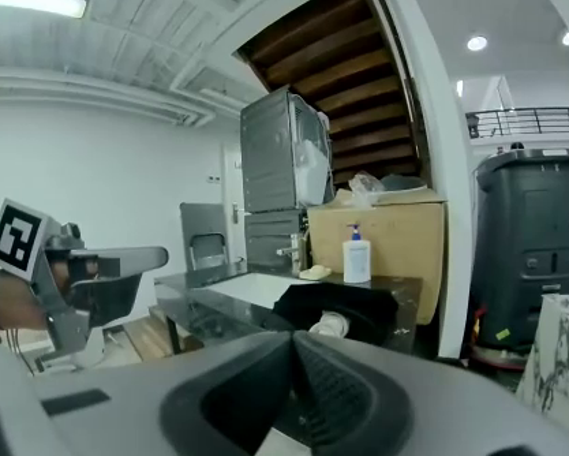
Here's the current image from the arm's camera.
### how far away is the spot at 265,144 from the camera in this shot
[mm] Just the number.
1373

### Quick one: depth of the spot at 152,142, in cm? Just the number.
226.7

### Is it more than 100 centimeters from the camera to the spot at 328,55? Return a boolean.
true

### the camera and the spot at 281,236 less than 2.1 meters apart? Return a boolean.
true

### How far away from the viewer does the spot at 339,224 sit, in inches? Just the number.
31.0

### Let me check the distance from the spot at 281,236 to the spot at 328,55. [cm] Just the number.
168.8

